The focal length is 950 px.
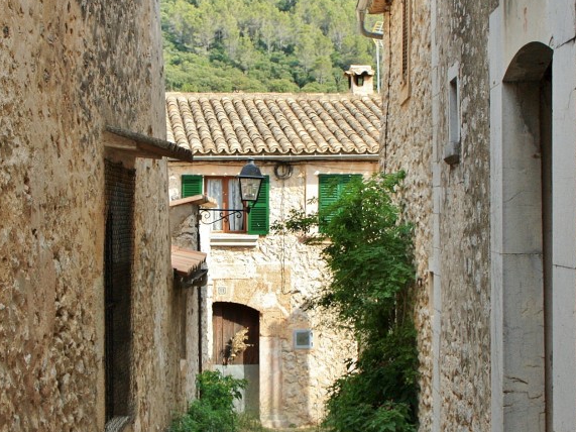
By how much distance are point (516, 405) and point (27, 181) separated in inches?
109

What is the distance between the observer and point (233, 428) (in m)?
12.4

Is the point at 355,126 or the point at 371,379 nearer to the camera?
the point at 371,379

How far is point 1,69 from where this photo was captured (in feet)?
12.7

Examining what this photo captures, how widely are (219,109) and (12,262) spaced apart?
52.0ft

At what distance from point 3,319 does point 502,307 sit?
2604 mm

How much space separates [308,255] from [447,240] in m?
11.0

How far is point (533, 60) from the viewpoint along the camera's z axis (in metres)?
4.77

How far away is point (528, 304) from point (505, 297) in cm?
12

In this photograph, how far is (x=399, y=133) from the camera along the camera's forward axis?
33.8 ft

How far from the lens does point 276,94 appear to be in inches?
819

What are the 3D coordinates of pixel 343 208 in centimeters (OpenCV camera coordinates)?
(57, -8, 984)

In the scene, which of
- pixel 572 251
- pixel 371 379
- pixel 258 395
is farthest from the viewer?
pixel 258 395

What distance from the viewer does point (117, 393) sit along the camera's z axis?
715 cm

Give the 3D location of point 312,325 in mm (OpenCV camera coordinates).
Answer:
(449, 2048, 17847)

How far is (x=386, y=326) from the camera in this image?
973 centimetres

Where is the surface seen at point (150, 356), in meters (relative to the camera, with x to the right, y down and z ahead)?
(-1.26, 1.29, 8.69)

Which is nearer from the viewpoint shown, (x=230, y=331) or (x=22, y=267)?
(x=22, y=267)

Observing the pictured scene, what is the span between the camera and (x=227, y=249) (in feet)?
58.4

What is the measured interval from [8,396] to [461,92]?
12.1 ft

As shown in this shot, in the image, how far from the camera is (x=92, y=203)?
5729 mm

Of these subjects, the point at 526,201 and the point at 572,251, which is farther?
the point at 526,201

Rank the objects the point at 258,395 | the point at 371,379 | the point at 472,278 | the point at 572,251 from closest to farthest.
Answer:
the point at 572,251 < the point at 472,278 < the point at 371,379 < the point at 258,395
